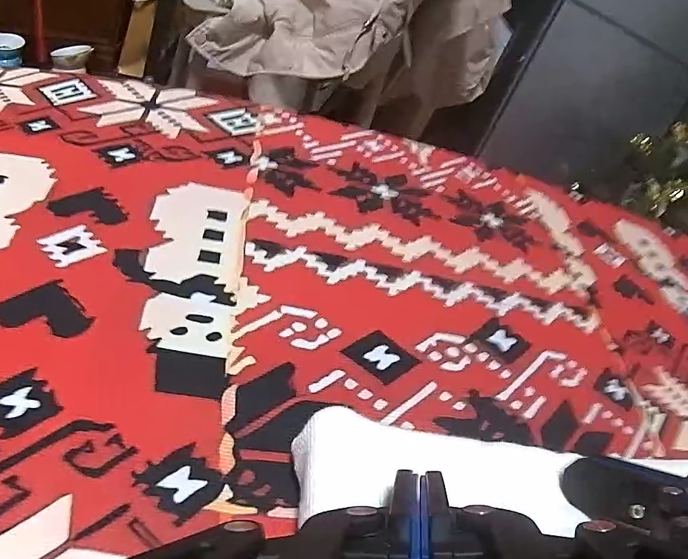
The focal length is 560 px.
What's the depth to pixel (x=487, y=380)? ~0.256 meters
Can you tell if the white garment @ (x=346, y=456) is more than 0.074 meters away from the camera? Return a boolean. True
What's nearer the camera in this picture, pixel (x=646, y=545) or pixel (x=385, y=183)? Pixel (x=646, y=545)
How much distance separates the camera from pixel (x=656, y=73)? ~1.302 meters
What is the depth value of pixel (x=151, y=161)? ~0.309 meters
At what distance from the camera does pixel (x=47, y=208) appear? ~0.253 meters
